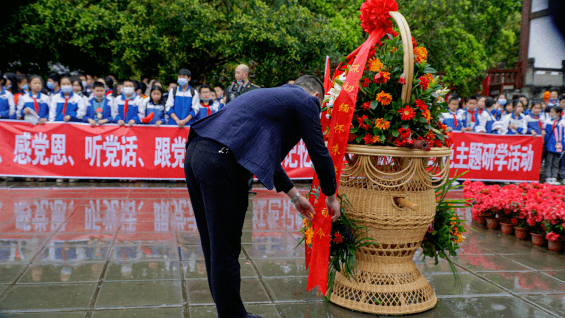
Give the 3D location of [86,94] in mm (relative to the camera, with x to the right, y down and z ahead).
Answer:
(-4004, -1317, 9602)

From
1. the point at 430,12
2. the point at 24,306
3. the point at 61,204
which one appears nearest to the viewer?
the point at 24,306

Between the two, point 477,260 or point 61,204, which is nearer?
point 477,260

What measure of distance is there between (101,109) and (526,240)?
710 cm

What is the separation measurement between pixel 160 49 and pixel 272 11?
2.78 metres

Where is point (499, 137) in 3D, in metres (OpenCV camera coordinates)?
(4.53, -0.44, 9.81)

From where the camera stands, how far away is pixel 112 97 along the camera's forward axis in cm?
879

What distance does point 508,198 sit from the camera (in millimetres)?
5715

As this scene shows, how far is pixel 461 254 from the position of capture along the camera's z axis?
4.75 meters

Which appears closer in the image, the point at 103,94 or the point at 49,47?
the point at 103,94

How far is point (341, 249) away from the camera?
3.36 metres

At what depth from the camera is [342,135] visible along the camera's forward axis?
314 centimetres

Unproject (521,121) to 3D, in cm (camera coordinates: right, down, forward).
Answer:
(521, -81, 1025)

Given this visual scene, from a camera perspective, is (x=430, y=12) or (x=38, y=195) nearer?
(x=38, y=195)

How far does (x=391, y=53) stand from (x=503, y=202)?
10.7 ft

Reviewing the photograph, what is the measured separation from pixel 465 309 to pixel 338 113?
168 cm

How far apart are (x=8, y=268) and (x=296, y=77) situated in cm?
938

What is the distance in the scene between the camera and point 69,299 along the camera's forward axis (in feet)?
10.7

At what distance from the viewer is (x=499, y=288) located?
3816 millimetres

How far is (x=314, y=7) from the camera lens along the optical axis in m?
15.6

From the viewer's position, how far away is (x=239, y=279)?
8.93 feet

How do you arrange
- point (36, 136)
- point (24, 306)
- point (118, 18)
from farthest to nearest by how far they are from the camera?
1. point (118, 18)
2. point (36, 136)
3. point (24, 306)

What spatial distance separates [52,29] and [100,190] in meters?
5.61
